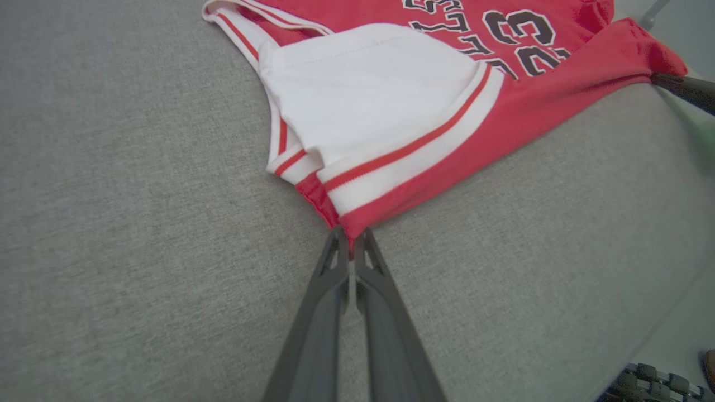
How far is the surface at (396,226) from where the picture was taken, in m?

0.139 m

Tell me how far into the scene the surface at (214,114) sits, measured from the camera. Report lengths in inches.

5.6 in

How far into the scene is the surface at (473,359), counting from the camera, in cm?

12.4 cm

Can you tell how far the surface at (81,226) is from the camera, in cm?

10.7 cm

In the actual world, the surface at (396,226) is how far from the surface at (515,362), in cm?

8.6 cm

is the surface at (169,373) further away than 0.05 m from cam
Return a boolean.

true

